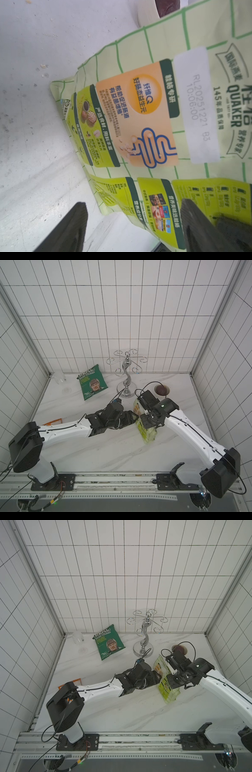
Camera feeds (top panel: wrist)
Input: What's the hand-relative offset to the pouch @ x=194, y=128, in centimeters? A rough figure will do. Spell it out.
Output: right: four centimetres; up: five centimetres; forward: two centimetres
